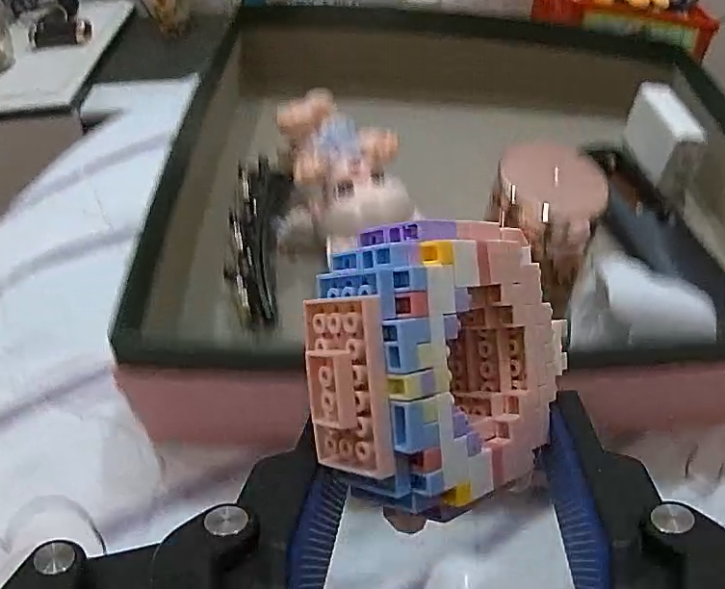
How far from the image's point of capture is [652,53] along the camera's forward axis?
1.054 feet

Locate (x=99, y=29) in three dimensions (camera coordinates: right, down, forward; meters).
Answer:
(-0.519, -0.489, 0.975)

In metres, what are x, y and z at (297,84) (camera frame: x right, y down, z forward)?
(-0.041, -0.124, 0.338)

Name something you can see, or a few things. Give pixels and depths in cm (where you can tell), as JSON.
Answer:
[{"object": "pig doll", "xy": [341, 179], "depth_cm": 23.7}, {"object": "pastel brick-built ring", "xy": [432, 362]}, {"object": "pink box", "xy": [698, 401], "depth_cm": 19.5}, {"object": "rose-gold tin", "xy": [553, 208], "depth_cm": 20.8}, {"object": "white charger", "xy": [664, 127], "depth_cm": 28.4}]

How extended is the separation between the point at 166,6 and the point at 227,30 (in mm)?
871

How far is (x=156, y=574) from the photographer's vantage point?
0.069 m

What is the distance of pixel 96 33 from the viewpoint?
0.970 metres

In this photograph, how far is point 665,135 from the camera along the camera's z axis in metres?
0.284

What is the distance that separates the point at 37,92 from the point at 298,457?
3.239ft

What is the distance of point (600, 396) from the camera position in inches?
7.34

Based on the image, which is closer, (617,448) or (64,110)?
(617,448)

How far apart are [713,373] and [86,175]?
309 mm

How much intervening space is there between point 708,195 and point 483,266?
0.889 feet

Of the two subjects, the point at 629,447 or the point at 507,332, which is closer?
the point at 507,332

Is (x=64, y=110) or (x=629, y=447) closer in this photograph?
(x=629, y=447)

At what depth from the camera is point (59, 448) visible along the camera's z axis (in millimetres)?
194

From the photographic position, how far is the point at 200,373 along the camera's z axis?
0.171 meters

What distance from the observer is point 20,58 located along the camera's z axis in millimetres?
911
